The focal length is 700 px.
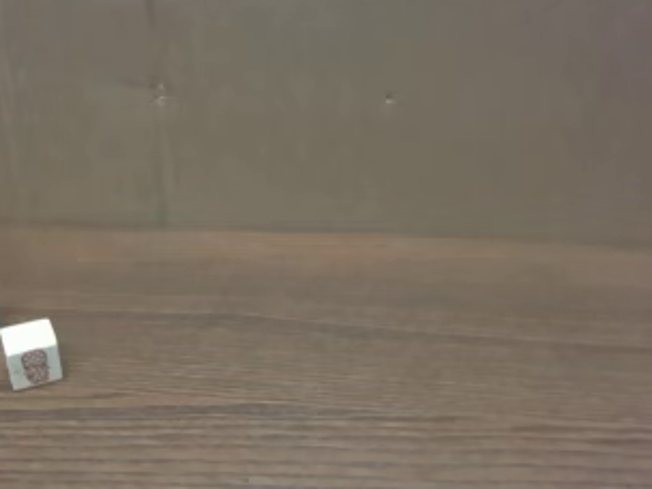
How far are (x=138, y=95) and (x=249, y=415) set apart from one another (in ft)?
1.058

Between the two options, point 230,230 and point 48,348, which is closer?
point 48,348

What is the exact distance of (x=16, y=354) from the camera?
39.0cm

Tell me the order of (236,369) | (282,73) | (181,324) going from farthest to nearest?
(282,73) > (181,324) > (236,369)

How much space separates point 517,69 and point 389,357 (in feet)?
0.862

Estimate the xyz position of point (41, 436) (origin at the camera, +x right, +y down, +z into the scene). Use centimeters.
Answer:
(-15.8, 10.7, 36.6)

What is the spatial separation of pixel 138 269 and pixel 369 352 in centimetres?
21.5

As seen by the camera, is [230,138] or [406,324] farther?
[230,138]

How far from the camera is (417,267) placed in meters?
0.579

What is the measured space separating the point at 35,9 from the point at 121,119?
0.112 meters

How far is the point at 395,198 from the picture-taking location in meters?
0.618

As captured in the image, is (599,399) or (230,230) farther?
(230,230)

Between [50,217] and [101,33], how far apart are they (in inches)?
7.17

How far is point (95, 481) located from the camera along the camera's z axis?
337 mm

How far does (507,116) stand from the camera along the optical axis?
0.587m

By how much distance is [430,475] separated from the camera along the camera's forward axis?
35.7 cm

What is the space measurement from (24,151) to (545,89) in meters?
0.449

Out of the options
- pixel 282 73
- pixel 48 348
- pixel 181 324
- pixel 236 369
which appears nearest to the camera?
pixel 48 348

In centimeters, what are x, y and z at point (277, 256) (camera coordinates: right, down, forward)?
(-4.2, 1.0, 58.9)

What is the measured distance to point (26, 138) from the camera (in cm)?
61.1

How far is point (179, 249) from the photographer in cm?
59.3

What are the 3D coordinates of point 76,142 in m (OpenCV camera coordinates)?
(-0.225, -0.092, 0.609)

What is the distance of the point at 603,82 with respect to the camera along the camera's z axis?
1.881ft
